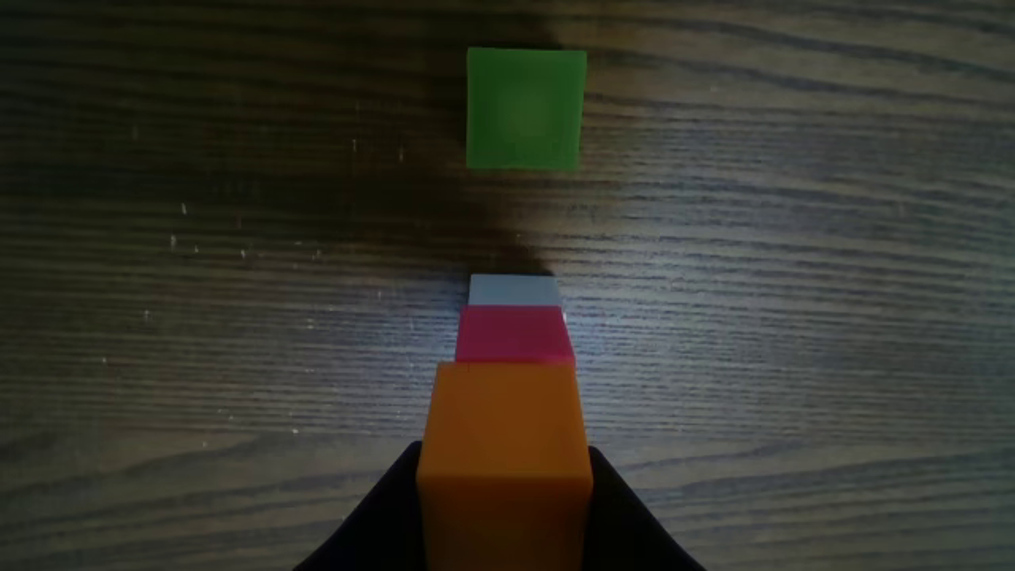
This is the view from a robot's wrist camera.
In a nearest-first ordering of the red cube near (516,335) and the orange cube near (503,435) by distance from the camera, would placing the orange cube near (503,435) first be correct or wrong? Correct
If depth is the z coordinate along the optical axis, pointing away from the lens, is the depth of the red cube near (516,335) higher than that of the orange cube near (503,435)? Yes
